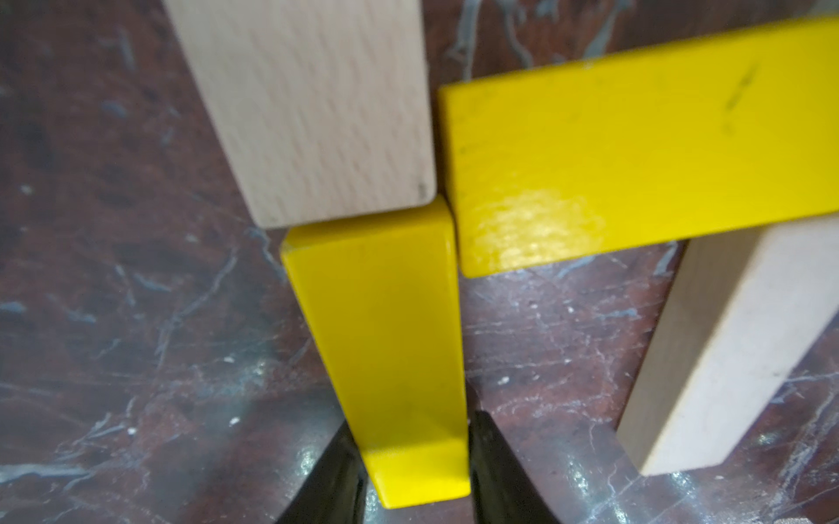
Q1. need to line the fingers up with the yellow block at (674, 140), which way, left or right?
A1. right

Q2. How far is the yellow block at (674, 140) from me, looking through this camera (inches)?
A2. 1.8 in

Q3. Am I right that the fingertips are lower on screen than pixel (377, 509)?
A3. no

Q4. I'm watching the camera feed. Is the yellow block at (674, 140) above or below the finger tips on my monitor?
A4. above

